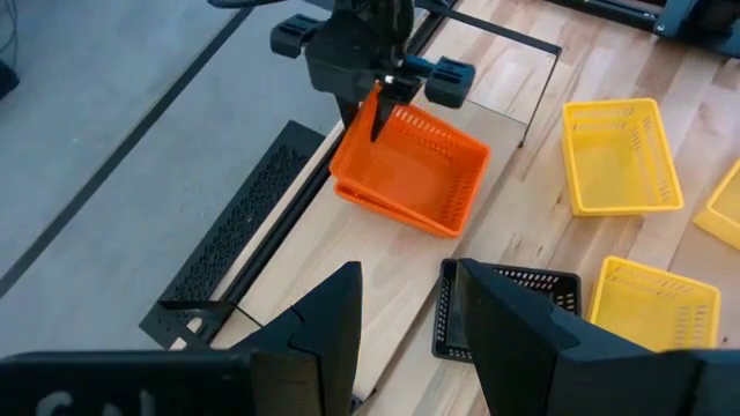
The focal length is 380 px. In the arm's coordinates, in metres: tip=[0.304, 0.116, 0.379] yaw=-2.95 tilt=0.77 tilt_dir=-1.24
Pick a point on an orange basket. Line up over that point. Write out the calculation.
Orange basket: pixel (409, 173)
Spot straight below the gripper: (423, 350)
Gap right in the picture ≈ -0.006 m
Gap up in the picture ≈ 0.215 m
Picture right, in the arm's axes = (cos(yaw), sin(yaw)) = (cos(-2.95), sin(-2.95)) = (-0.982, -0.190)
Picture up, in the arm's axes = (-sin(yaw), cos(yaw)) = (0.190, -0.982)
Move = gap right × picture right + gap up × picture up = -0.006 × (-0.982, -0.190) + 0.215 × (0.190, -0.982) = (0.047, -0.210) m
Target = tip + move = (0.304, 0.116) + (0.047, -0.210) = (0.351, -0.094) m
Distance to move = √(0.047² + (-0.210)²) = 0.215 m
Lined up before moving (within 0.02 m)? 0.215 ≥ 0.02, so no
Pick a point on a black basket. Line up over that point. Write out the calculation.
Black basket: pixel (553, 283)
Spot straight below the gripper: (423, 350)
Gap right in the picture ≈ 0.158 m
Gap up in the picture ≈ 0.072 m
Picture right, in the arm's axes = (cos(yaw), sin(yaw)) = (cos(-2.95), sin(-2.95)) = (-0.982, -0.190)
Picture up, in the arm's axes = (-sin(yaw), cos(yaw)) = (0.190, -0.982)
Move = gap right × picture right + gap up × picture up = 0.158 × (-0.982, -0.190) + 0.072 × (0.190, -0.982) = (-0.141, -0.101) m
Target = tip + move = (0.304, 0.116) + (-0.141, -0.101) = (0.163, 0.015) m
Distance to move = √((-0.141)² + (-0.101)²) = 0.173 m
Lined up before moving (within 0.02 m)? 0.173 ≥ 0.02, so no
